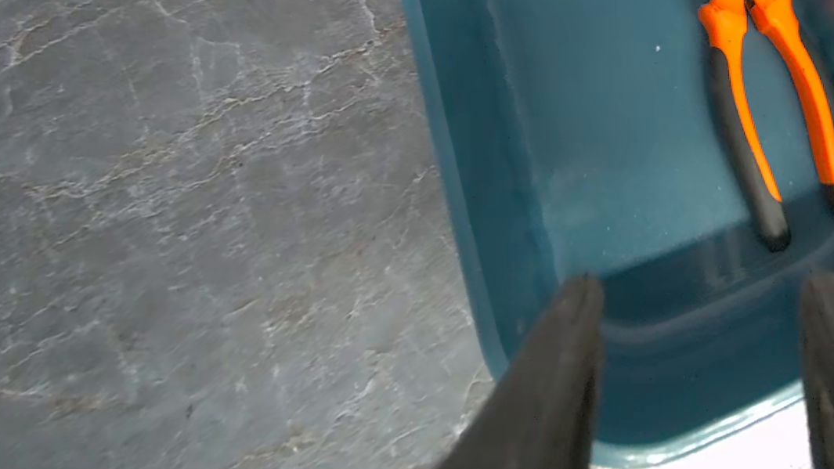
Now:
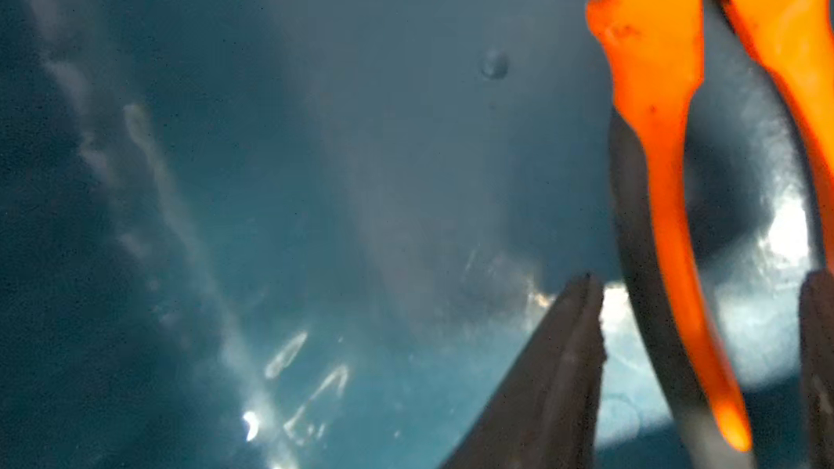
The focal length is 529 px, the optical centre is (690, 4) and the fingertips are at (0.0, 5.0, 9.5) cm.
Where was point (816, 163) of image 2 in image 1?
[793, 64]
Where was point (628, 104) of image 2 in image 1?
[719, 39]
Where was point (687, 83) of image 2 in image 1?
[741, 32]
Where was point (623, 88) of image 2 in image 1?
[716, 34]
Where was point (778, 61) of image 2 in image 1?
[773, 21]
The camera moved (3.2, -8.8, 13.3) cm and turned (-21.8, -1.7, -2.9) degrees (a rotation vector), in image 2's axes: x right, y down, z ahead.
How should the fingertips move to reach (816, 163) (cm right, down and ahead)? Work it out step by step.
In image 1: (793, 64)
Lens distortion: small
Corrected for the turn = (793, 64) rotated by (21.8, 1.7, 2.9) degrees = (815, -135)
Disparity in y = -135 - 163 = -298 px
Pixels from centre = -135 - 4 = -139 px
Depth = (focal length * move down - pixels from centre * move ahead) / disparity = (529 * (-8.8) - (-139) * 13.3) / (-298) = (-4655.2 - (-1848.7)) / (-298) = -2806.5 / (-298) = 9.4 cm
Right of the camera = (x - centre x) * depth / focal length = (816 - 690) * 9.4 / 529 = 2.2 cm
Down from the camera = (y - centre y) * depth / focal length = (163 - 4) * 9.4 / 529 = 2.8 cm
From the fingertips = (right, down, depth) - fingertips = (2.2, 2.8, 9.4) - (0.0, 5.0, 9.5) = (2.2, -2.2, -0.1) cm
Would closing now pinch that exact spot? no
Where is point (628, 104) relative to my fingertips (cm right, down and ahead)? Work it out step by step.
In image 1: (719, 39)
Lens distortion: small
Corrected for the turn = (719, 39) rotated by (21.8, 1.7, 2.9) degrees = (740, -166)
Disparity in y = -166 - 104 = -270 px
Pixels from centre = -166 - 4 = -170 px
Depth = (focal length * move down - pixels from centre * move ahead) / disparity = (529 * (-8.8) - (-170) * 13.3) / (-270) = (-4655.2 - (-2261)) / (-270) = -2394.2 / (-270) = 8.9 cm
Right of the camera = (x - centre x) * depth / focal length = (628 - 690) * 8.9 / 529 = -1.0 cm
Down from the camera = (y - centre y) * depth / focal length = (104 - 4) * 8.9 / 529 = 1.7 cm
From the fingertips = (right, down, depth) - fingertips = (-1.0, 1.7, 8.9) - (0.0, 5.0, 9.5) = (-1.0, -3.3, -0.6) cm
Would closing now pinch that exact spot? no
